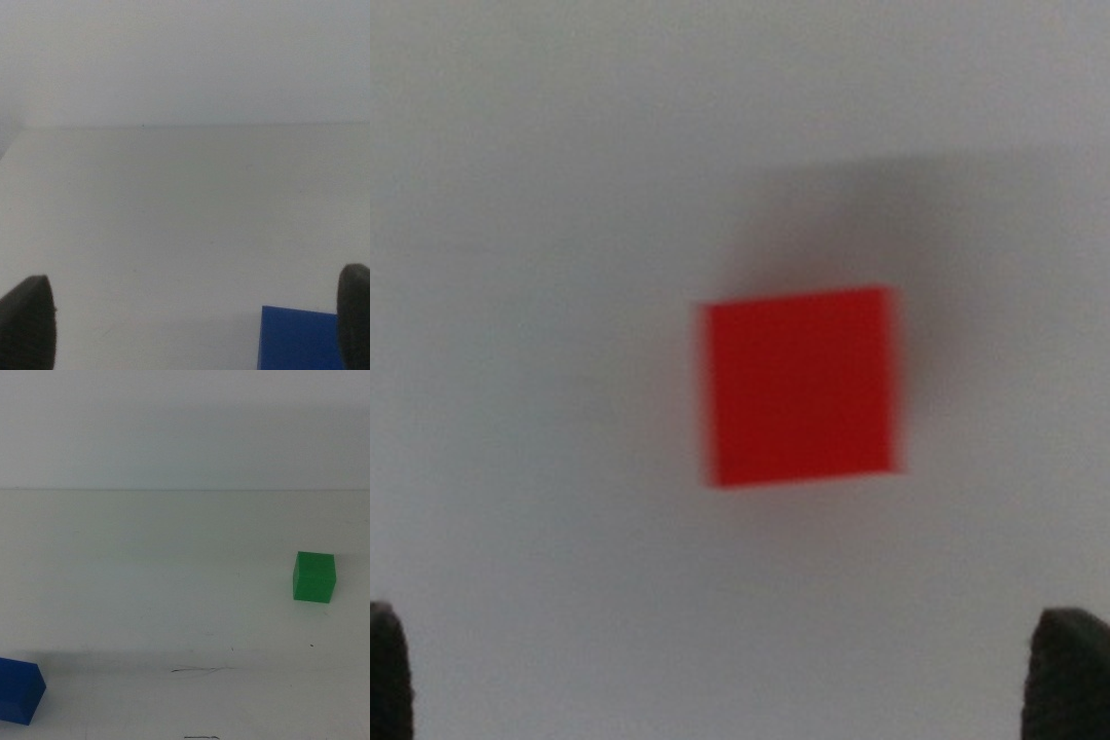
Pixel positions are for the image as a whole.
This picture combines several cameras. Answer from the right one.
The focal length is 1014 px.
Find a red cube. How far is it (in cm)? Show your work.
Pixel: (798, 383)
Endpoints: (700, 393), (900, 380)
Size in pixels = sqrt((900 - 700)^2 + (393 - 380)^2) = 200 px
Physical size ≈ 4.9 cm
Depth = focal length * physical size / size in pixels = 1014 * 4.9 / 200 = 24.8 cm
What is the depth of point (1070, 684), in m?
0.105
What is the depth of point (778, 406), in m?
0.252
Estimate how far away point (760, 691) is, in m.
0.305
